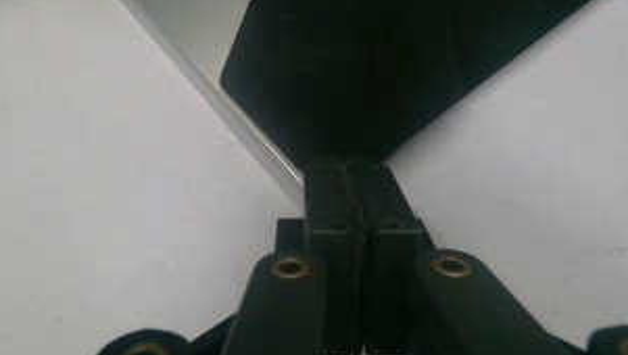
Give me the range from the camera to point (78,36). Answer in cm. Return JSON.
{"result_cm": 14.4}

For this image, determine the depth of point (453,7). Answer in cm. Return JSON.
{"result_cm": 14.4}

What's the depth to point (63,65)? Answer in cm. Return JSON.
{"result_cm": 13.9}

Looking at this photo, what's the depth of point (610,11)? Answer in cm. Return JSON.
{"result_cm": 14.4}

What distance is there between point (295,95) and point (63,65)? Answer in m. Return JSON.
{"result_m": 0.079}

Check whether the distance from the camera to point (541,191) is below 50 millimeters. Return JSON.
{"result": false}

